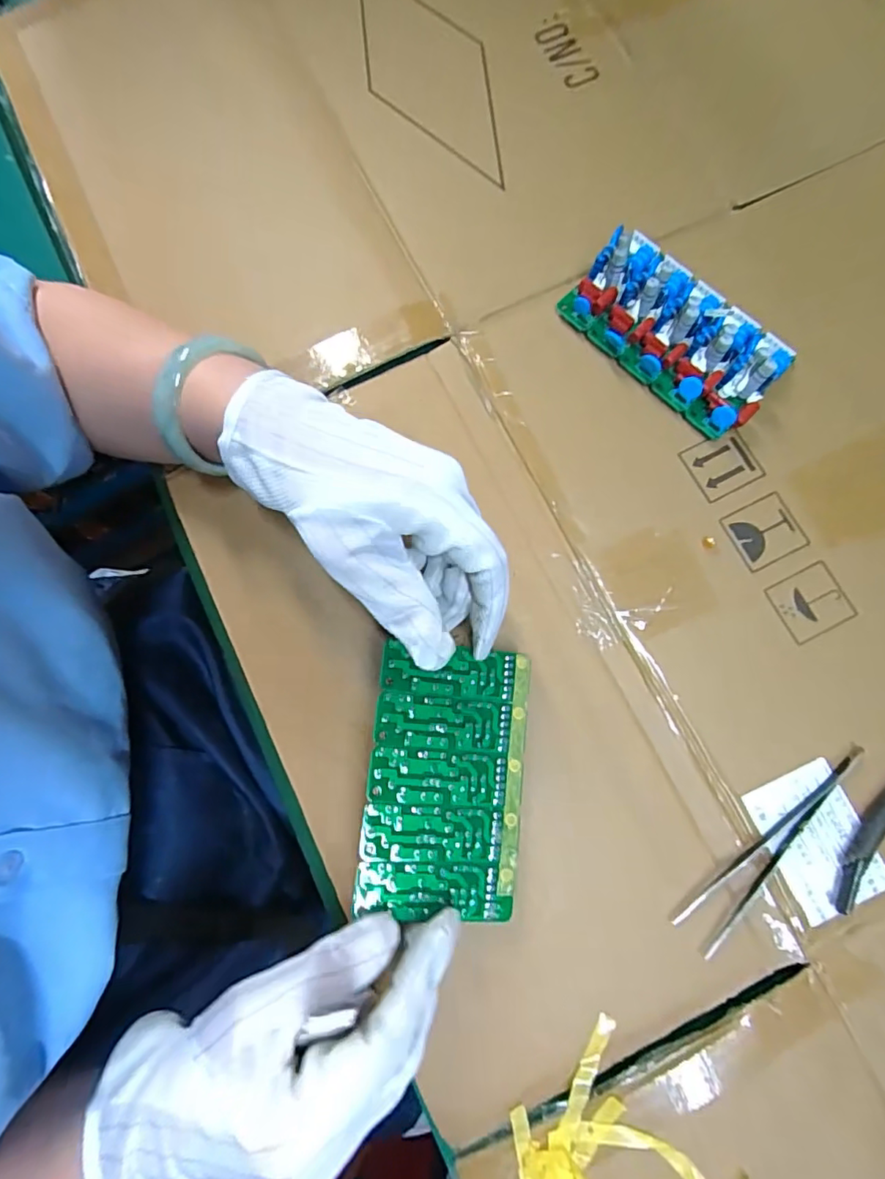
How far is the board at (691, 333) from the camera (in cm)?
31.8
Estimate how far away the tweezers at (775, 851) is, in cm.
27.4
